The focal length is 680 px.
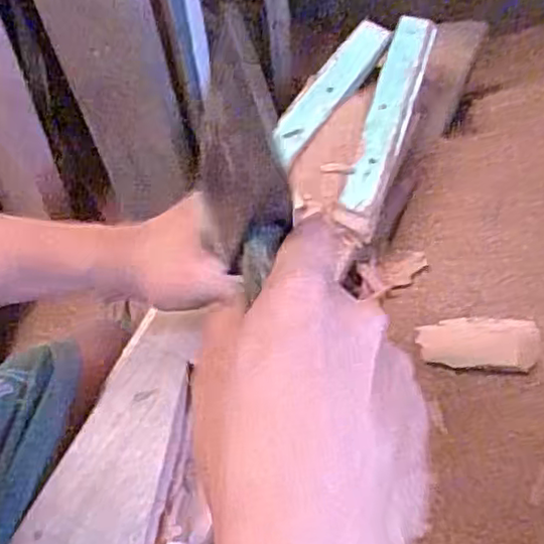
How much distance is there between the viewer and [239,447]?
0.691 feet

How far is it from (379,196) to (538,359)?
8.32 inches

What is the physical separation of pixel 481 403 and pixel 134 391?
0.28 metres

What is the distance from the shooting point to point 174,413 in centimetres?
50.9

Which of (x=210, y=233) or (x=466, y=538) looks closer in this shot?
(x=210, y=233)

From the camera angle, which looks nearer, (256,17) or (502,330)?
(502,330)

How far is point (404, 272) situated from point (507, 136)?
241mm

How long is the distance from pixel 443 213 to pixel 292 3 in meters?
0.53

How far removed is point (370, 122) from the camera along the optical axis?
698mm

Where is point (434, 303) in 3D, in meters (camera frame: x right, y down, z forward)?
(0.155, 0.030, 0.640)

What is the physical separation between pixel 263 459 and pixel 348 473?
0.03m

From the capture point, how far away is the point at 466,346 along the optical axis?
1.964ft

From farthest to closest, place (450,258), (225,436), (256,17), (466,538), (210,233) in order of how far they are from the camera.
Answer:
(256,17)
(450,258)
(466,538)
(210,233)
(225,436)

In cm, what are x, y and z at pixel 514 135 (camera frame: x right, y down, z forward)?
(28.3, -15.9, 78.3)

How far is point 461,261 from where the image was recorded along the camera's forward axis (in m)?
0.66

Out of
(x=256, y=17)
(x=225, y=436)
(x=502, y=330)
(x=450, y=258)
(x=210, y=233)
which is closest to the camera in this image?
(x=225, y=436)

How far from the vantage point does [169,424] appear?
0.51 metres

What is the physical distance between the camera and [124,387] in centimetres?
52.2

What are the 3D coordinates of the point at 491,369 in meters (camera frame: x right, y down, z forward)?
(0.188, 0.083, 0.577)

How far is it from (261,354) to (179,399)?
0.997 ft

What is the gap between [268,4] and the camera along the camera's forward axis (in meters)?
1.06

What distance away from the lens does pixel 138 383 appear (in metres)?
0.52

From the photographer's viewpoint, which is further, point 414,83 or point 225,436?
point 414,83
